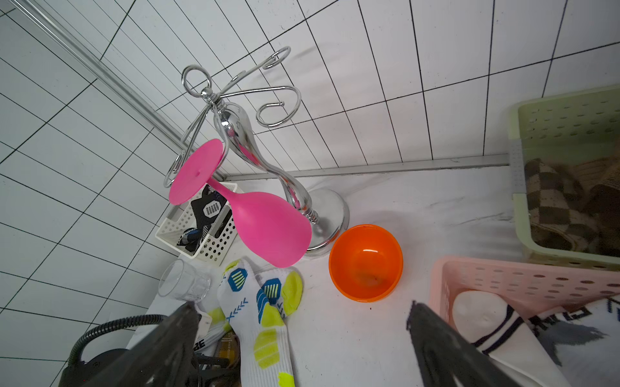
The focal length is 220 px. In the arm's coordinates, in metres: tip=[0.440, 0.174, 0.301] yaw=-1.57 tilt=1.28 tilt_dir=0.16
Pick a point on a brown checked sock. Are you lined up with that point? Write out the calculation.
Brown checked sock: pixel (553, 194)
Where the gripper would land if lowered straight down: (409, 384)
Error right in the picture ≈ 0.230 m
Error up in the picture ≈ 0.158 m
Picture right, in the arm's axes = (cos(yaw), sin(yaw)) = (cos(-1.57), sin(-1.57)) = (0.001, -1.000)
Picture up, in the arm's axes = (-sin(yaw), cos(yaw)) = (1.000, 0.001)
Move = error right × picture right + error up × picture up = 0.230 × (0.001, -1.000) + 0.158 × (1.000, 0.001) = (0.158, -0.230) m
Goal = tip + move = (0.440, 0.174) + (0.158, -0.230) = (0.598, -0.056) m
Length of the move = √(0.158² + (-0.230)²) = 0.279 m
Lined up (within 0.02 m)? 0.279 ≥ 0.02, so no
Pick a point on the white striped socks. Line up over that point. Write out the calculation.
White striped socks: pixel (483, 318)
Where the gripper would land if lowered straight down: (409, 384)
Error right in the picture ≈ 0.104 m
Error up in the picture ≈ 0.051 m
Picture right, in the arm's axes = (cos(yaw), sin(yaw)) = (cos(-1.57), sin(-1.57)) = (0.001, -1.000)
Picture up, in the arm's axes = (-sin(yaw), cos(yaw)) = (1.000, 0.001)
Move = error right × picture right + error up × picture up = 0.104 × (0.001, -1.000) + 0.051 × (1.000, 0.001) = (0.051, -0.104) m
Goal = tip + move = (0.440, 0.174) + (0.051, -0.104) = (0.491, 0.070) m
Length of the move = √(0.051² + (-0.104)²) = 0.116 m
Already lined up (within 0.02 m)? 0.116 ≥ 0.02, so no
